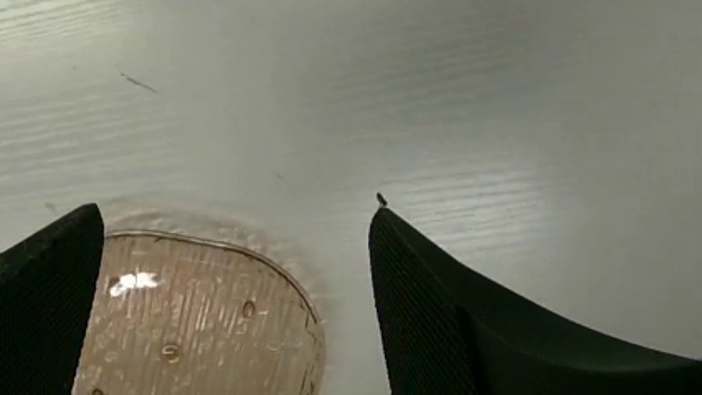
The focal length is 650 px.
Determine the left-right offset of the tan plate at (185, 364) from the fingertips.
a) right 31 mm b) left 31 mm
b
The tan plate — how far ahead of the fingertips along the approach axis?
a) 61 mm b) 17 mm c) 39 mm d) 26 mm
c
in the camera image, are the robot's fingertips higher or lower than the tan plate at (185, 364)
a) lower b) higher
b
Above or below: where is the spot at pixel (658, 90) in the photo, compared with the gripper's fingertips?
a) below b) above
b
